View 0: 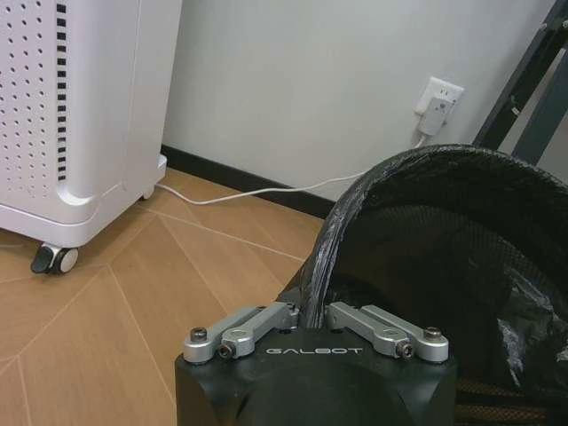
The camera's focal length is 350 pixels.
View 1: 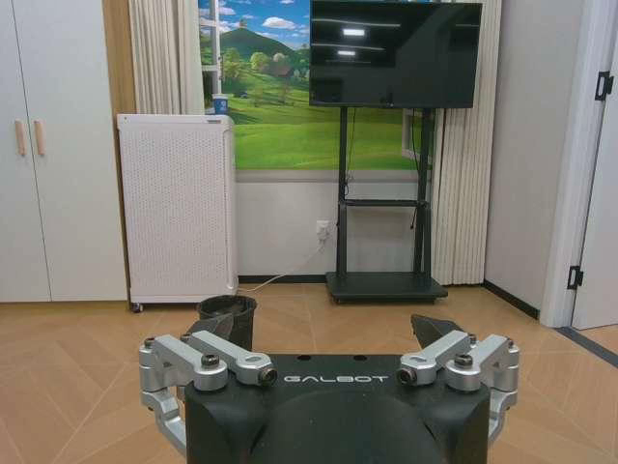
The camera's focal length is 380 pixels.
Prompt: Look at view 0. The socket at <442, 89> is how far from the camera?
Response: Estimated at 79.9cm.

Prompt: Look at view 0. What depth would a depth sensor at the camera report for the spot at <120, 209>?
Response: 61.9cm, roughly.

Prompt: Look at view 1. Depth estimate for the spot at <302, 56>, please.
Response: I'd estimate 231.5cm.

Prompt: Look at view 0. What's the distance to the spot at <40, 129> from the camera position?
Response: 43.3cm, roughly.

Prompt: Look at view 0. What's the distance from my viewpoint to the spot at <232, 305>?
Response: Its depth is about 59.7cm.

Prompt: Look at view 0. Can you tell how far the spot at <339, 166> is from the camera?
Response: It's 91.8cm away.

